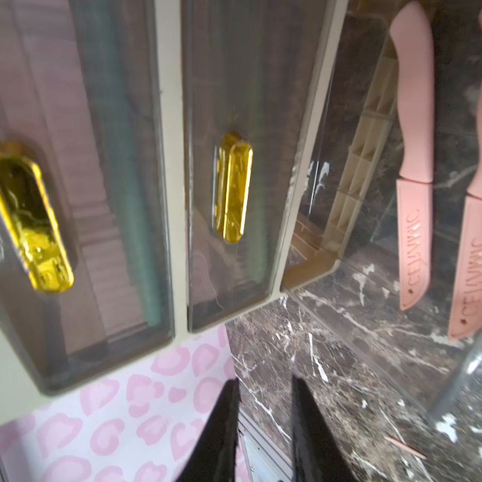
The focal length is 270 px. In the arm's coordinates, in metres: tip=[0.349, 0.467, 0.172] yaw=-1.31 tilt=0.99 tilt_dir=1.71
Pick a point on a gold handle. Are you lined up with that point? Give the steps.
Gold handle: at (14, 178)
Spot straight below the gripper: (454, 283)
Error right in the image ≈ -0.047 m
Error up in the image ≈ 0.069 m
Image right, in the arm's axes = (cos(yaw), sin(yaw)) = (cos(-1.31), sin(-1.31)) = (0.258, -0.966)
Image up, in the arm's axes = (-sin(yaw), cos(yaw)) = (0.966, 0.258)
Move = error right * image right + error up * image up = -0.047 * (0.258, -0.966) + 0.069 * (0.966, 0.258) = (0.055, 0.063) m
Goal = tip + move = (0.349, 0.467) + (0.055, 0.063) = (0.404, 0.530) m
Length of the move = sqrt(0.055^2 + 0.063^2) = 0.084 m
Lined up (within 0.02 m)? 0.084 >= 0.02, so no
